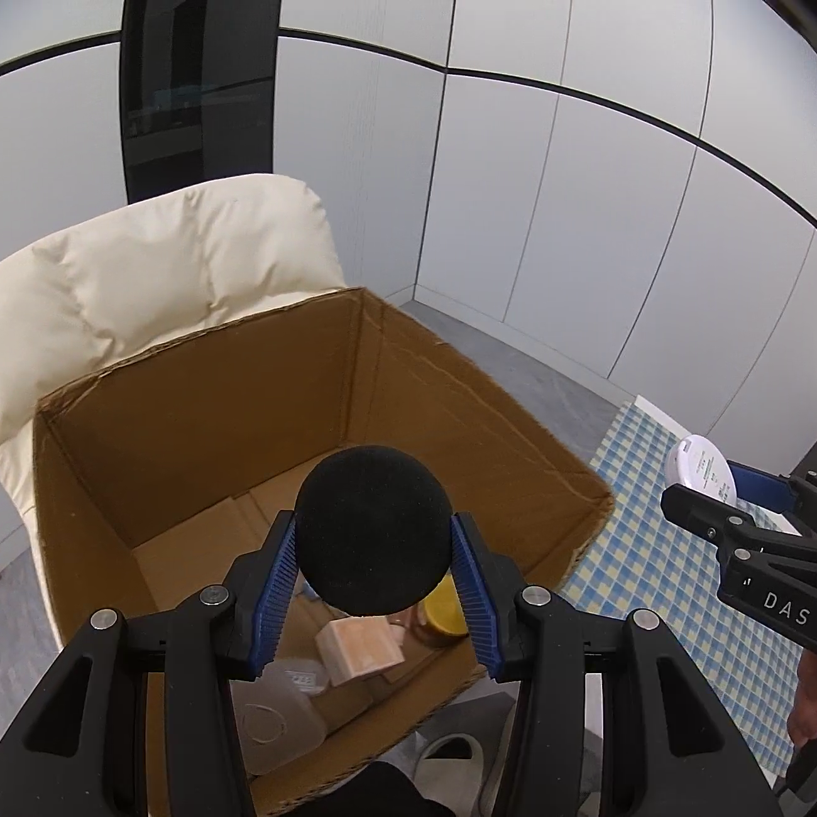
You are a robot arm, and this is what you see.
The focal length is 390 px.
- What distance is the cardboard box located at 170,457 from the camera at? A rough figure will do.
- 12 in.
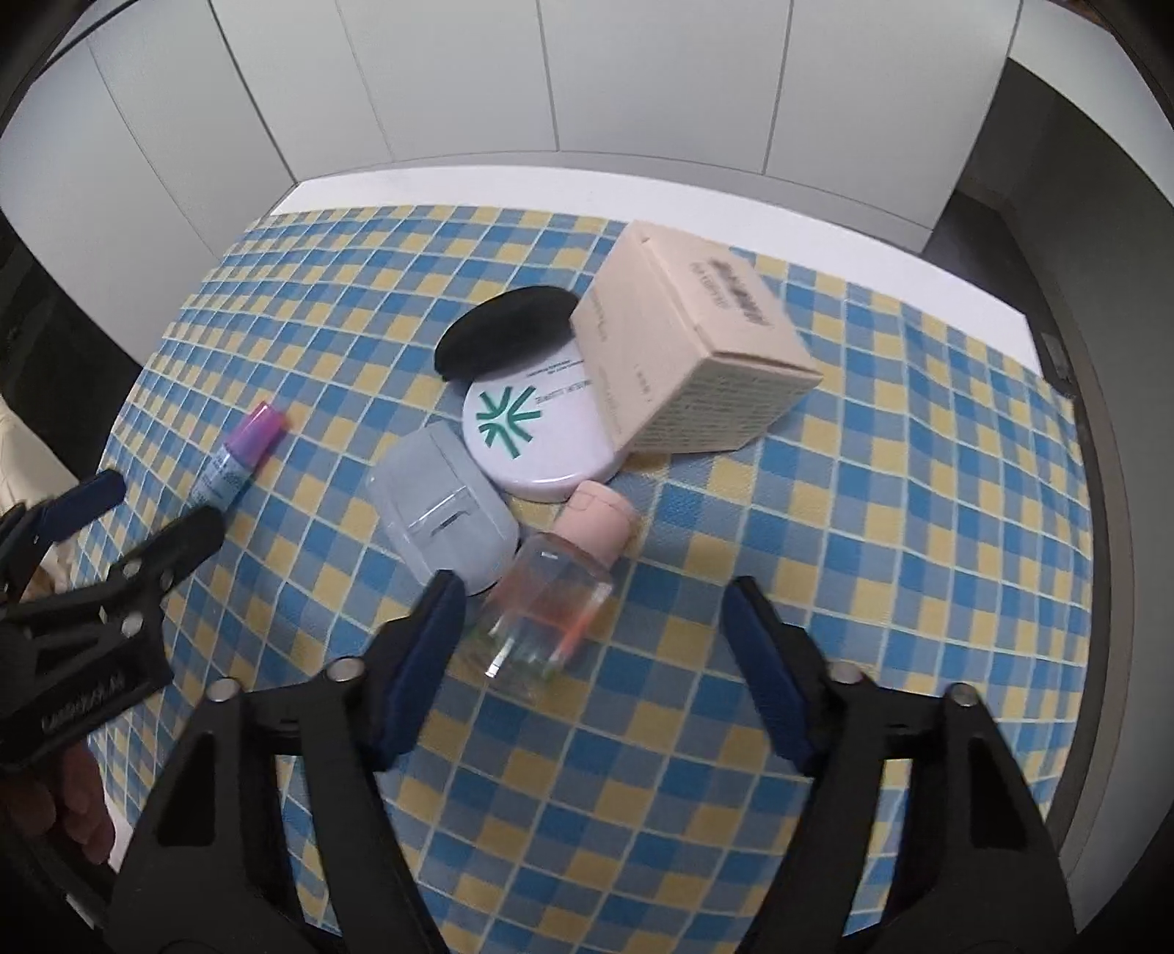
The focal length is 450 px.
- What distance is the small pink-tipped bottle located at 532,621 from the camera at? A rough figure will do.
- 5 in.
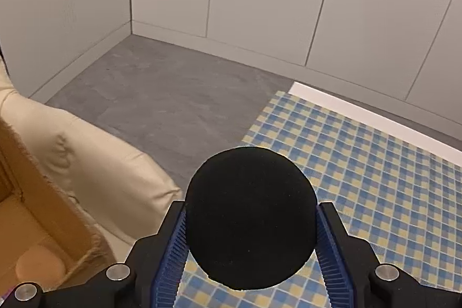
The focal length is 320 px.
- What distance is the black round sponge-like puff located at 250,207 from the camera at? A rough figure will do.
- 4 in.
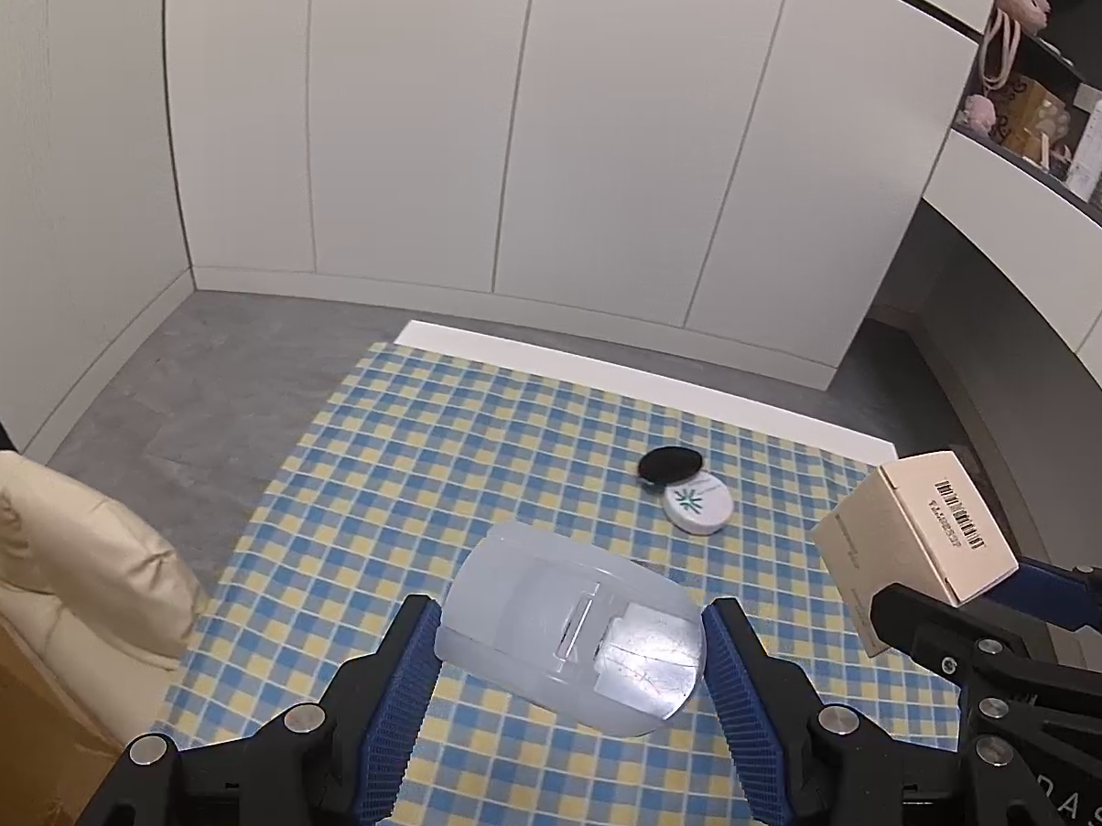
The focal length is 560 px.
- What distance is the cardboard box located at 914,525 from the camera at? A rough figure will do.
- 6 in.
